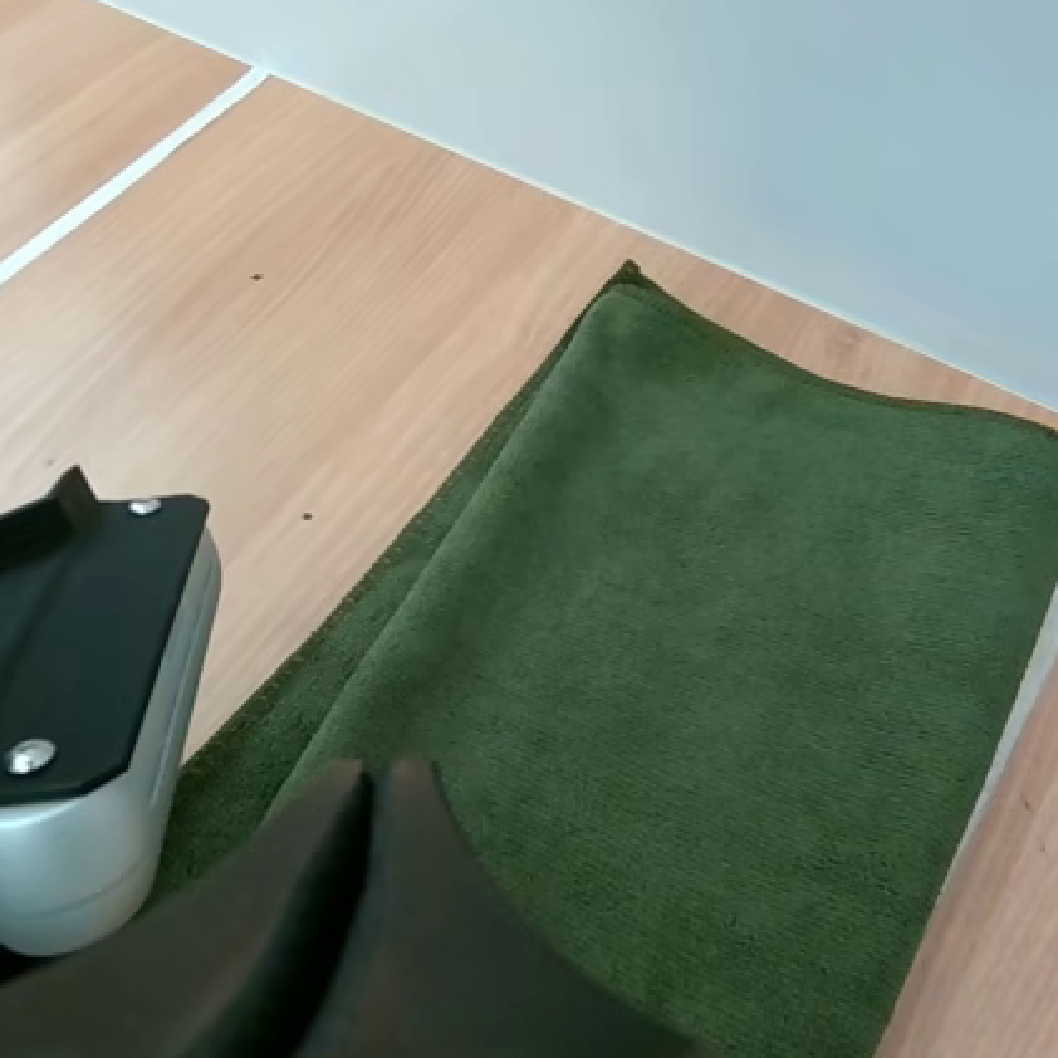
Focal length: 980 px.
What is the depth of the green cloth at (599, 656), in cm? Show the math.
Physical size: about 20.3 cm
Edge pixels: (374, 566), (972, 805)
Size in pixels = sqrt((972 - 374)^2 + (805 - 566)^2) = 644 px
Distance = focal length * physical size / size in pixels = 980 * 20.3 / 644 = 30.9 cm
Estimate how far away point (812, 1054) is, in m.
0.255
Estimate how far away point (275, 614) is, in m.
0.341
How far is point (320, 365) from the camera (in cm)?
40.0
